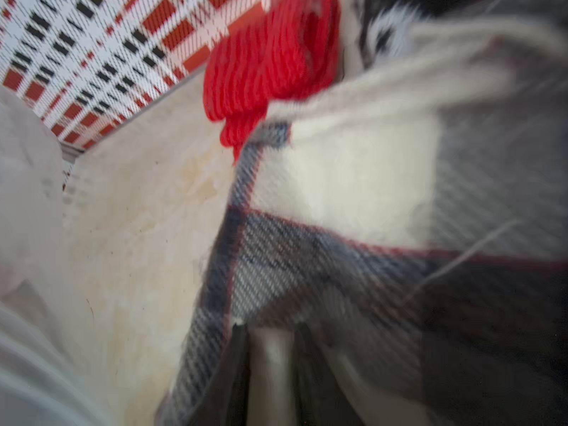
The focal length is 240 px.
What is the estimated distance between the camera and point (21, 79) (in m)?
0.44

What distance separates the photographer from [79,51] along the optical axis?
0.39 metres

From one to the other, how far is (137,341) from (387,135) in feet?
0.97

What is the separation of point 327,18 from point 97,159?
0.63 metres

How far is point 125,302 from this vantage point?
0.28 m

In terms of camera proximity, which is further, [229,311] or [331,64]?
[331,64]

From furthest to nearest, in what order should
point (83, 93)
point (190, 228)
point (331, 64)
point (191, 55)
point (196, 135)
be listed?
point (83, 93) > point (191, 55) > point (196, 135) > point (190, 228) > point (331, 64)

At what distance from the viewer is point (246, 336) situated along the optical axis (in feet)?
0.26

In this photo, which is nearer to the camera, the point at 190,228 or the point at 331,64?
the point at 331,64

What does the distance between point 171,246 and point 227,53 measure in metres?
0.20

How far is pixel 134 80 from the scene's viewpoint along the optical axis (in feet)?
1.47

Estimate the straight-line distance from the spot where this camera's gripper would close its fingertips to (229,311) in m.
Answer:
0.02

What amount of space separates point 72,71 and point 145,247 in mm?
395

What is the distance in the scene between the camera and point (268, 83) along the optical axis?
0.19 metres

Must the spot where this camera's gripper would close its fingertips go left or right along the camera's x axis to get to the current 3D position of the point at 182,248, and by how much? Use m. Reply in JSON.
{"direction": "left", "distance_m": 0.107}

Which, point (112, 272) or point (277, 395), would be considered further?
point (112, 272)

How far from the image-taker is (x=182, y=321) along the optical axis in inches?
8.73

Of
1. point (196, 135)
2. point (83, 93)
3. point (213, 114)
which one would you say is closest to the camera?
point (213, 114)

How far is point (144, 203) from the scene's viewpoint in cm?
34.3

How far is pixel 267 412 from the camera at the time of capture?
0.06 metres

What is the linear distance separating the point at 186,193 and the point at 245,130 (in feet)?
0.40

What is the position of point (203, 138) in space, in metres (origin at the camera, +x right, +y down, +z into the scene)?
(-0.108, -0.093, 0.310)

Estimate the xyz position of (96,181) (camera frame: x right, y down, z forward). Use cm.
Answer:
(-42.4, -6.6, 50.8)

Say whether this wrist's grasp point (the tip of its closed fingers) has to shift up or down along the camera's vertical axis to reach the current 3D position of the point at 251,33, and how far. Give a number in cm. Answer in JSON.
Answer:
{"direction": "up", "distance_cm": 19.9}

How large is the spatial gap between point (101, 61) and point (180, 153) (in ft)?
0.88

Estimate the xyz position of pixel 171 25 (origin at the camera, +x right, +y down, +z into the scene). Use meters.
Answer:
(-0.179, -0.275, 0.360)

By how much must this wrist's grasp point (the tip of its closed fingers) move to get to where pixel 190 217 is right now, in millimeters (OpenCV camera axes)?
(-103, -45, 174)
